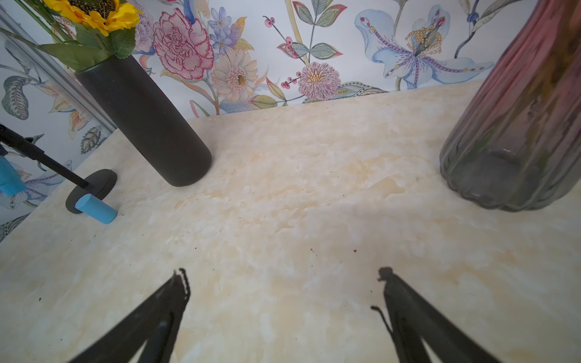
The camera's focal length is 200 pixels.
[request] what's the forward distance to the small blue cylinder near column 95, row 208 from the fingertips along the tool axis
[reply] about 24.3 cm
[request] The small blue cylinder near column 95, row 208, left or right of the fingertips, and how much?
[reply] left 35.1 cm
